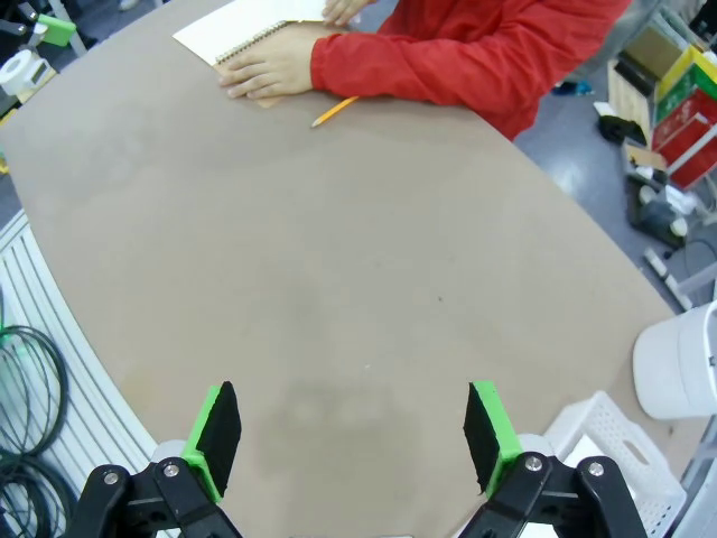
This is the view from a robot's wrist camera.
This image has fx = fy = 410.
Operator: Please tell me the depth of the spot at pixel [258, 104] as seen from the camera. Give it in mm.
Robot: The camera is 527 mm from the spot at pixel [258, 104].
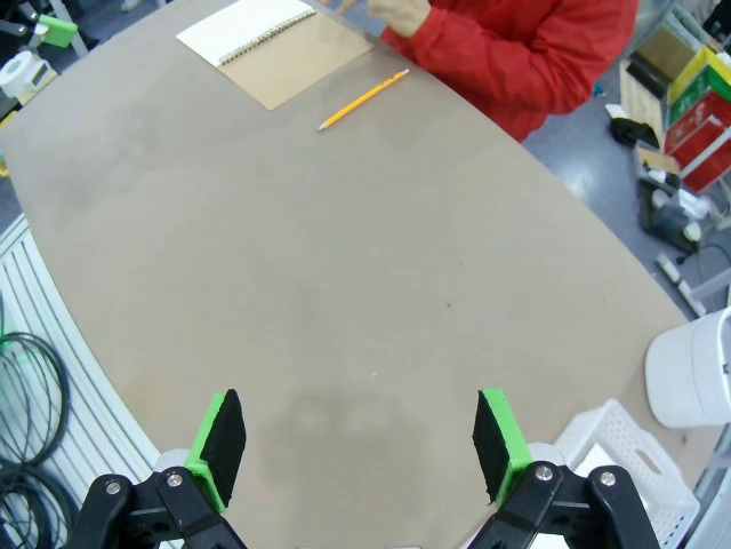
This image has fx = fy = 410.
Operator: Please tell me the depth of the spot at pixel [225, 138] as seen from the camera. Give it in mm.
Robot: The camera is 507 mm from the spot at pixel [225, 138].
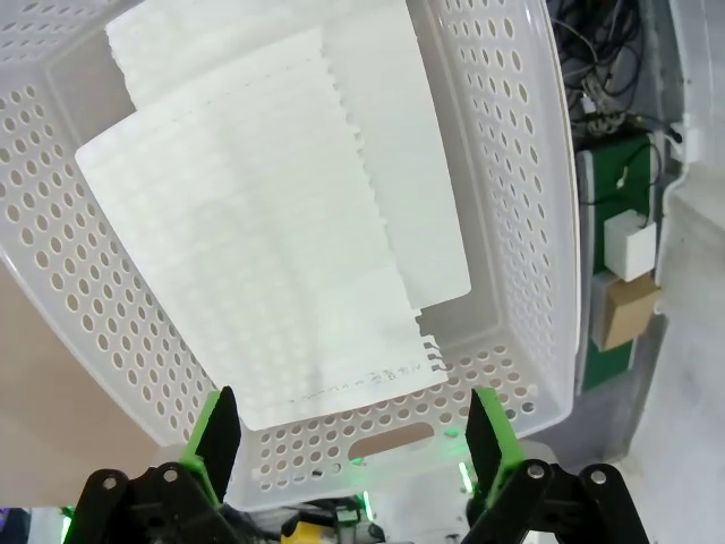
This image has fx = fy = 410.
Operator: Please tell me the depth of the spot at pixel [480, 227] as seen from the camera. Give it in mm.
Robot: The camera is 221 mm from the spot at pixel [480, 227].
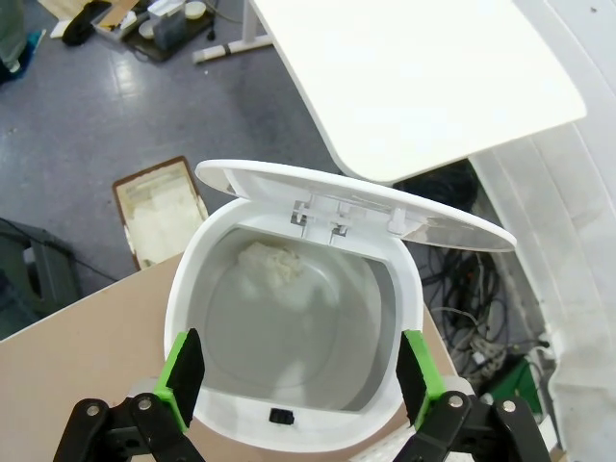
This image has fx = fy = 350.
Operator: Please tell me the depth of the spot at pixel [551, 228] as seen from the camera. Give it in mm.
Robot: The camera is 1130 mm from the spot at pixel [551, 228].
